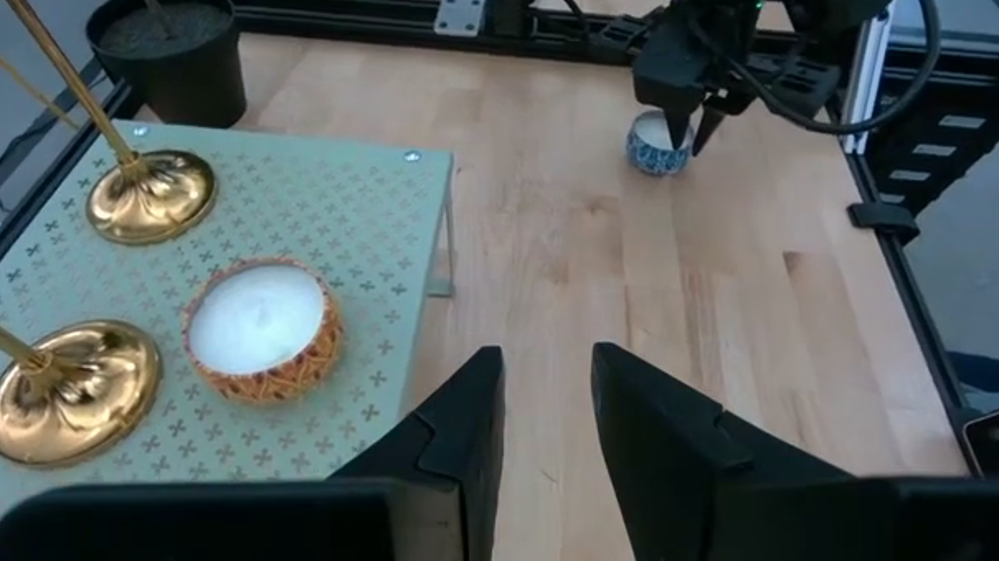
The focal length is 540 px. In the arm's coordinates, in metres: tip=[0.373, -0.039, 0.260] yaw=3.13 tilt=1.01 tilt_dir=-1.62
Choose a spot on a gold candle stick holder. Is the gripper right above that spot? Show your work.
Gold candle stick holder: pixel (71, 395)
Going straight down, the gripper lands: below the image
Gap right in the image: about -0.175 m
Gap up in the image: about 0.039 m
Image right, in the arm's axes = (cos(yaw), sin(yaw)) = (cos(3.13), sin(3.13)) = (-1.000, 0.012)
Image up, in the arm's axes = (-sin(yaw), cos(yaw)) = (-0.012, -1.000)
Move = gap right * image right + gap up * image up = -0.175 * (-1.000, 0.012) + 0.039 * (-0.012, -1.000) = (0.175, -0.041) m
Goal = tip + move = (0.373, -0.039) + (0.175, -0.041) = (0.548, -0.080) m
Distance to move = sqrt(0.175^2 + (-0.041)^2) = 0.180 m
Lined up (within 0.02 m)? 0.180 >= 0.02, so no
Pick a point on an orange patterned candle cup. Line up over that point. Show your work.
Orange patterned candle cup: pixel (263, 319)
Going straight down, the gripper lands: below the image
Gap right in the image: about -0.100 m
Gap up in the image: about 0.066 m
Image right, in the arm's axes = (cos(yaw), sin(yaw)) = (cos(3.13), sin(3.13)) = (-1.000, 0.012)
Image up, in the arm's axes = (-sin(yaw), cos(yaw)) = (-0.012, -1.000)
Move = gap right * image right + gap up * image up = -0.100 * (-1.000, 0.012) + 0.066 * (-0.012, -1.000) = (0.099, -0.067) m
Goal = tip + move = (0.373, -0.039) + (0.099, -0.067) = (0.472, -0.106) m
Distance to move = sqrt(0.099^2 + (-0.067)^2) = 0.120 m
Lined up already (within 0.02 m)? 0.120 >= 0.02, so no
